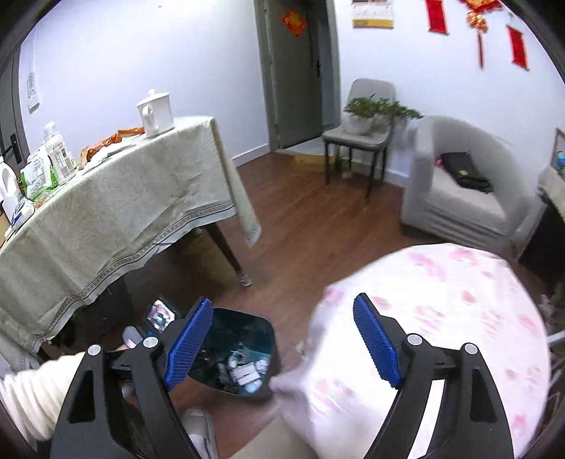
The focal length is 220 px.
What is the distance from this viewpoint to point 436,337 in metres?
0.224

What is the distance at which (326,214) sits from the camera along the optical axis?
1343mm

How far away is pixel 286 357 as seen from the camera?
710mm

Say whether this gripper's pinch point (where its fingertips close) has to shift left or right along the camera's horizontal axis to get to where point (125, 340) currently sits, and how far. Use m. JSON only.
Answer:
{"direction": "left", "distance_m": 0.260}

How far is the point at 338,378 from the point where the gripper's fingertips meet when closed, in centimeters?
16.8

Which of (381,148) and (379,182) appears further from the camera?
(379,182)

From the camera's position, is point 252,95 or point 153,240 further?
point 252,95

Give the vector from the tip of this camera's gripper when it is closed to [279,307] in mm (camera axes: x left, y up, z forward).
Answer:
(14, -256, 752)

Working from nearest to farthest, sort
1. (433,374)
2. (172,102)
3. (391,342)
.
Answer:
(433,374) → (391,342) → (172,102)

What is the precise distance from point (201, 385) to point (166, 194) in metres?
0.670

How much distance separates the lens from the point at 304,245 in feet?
3.776

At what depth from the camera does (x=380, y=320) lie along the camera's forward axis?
88 millimetres

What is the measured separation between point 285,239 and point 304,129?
1.936 meters

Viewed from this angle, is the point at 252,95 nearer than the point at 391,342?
No

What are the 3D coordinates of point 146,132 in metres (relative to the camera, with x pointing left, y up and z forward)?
(0.347, 0.270, 0.428)

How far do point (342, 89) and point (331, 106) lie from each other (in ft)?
4.750

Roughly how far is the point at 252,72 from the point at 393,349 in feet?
7.738

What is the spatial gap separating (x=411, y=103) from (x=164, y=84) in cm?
184.2

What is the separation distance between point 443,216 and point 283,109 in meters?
2.017

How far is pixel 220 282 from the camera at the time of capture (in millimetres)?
1008

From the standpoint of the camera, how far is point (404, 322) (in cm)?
25.3

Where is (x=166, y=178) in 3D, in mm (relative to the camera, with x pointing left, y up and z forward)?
(288, 148, 471)

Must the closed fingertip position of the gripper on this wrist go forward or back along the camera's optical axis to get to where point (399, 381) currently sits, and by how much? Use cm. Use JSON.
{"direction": "back", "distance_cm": 7.2}

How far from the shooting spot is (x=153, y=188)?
454 mm

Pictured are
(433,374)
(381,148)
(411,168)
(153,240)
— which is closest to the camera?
(433,374)

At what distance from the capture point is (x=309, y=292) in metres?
0.923

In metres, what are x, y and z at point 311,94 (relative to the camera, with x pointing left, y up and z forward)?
(-0.374, 1.819, 2.294)
